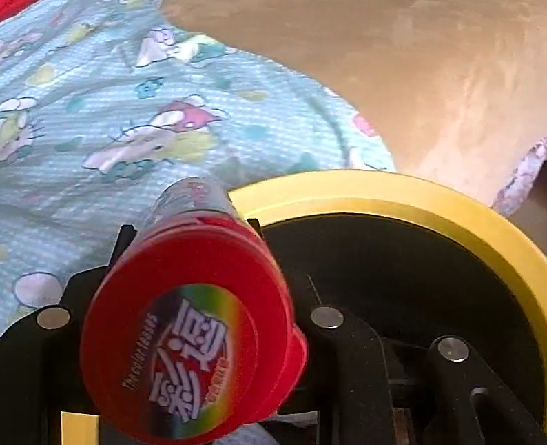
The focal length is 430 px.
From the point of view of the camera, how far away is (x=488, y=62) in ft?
1.396

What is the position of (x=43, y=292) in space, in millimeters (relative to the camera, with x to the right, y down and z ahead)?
(-148, 52, 250)

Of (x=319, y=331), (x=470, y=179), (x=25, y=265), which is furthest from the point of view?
(x=470, y=179)

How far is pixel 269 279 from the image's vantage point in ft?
0.232

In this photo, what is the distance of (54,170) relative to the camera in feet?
1.073

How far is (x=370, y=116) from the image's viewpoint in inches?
14.58

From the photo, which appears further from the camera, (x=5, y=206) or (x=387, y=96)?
(x=387, y=96)

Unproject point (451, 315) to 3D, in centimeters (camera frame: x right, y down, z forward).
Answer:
(11.4, 6.2, 24.9)

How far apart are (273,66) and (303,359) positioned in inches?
14.48

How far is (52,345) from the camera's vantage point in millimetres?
70

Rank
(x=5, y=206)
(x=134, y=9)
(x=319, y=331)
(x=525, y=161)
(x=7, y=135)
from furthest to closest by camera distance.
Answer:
(x=525, y=161) > (x=134, y=9) > (x=7, y=135) > (x=5, y=206) > (x=319, y=331)

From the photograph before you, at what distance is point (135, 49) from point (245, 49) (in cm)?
12.6

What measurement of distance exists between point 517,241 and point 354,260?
106 mm

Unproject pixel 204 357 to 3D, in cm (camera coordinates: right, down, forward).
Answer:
(-1.0, 2.3, 6.7)

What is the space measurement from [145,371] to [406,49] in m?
0.434

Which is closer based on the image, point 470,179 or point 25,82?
point 25,82

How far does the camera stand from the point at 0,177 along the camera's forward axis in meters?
0.326

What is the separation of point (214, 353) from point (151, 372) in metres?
0.011

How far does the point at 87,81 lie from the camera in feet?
1.327

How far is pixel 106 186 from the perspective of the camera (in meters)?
0.301

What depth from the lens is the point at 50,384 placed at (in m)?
0.063

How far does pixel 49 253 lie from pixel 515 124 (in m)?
0.564
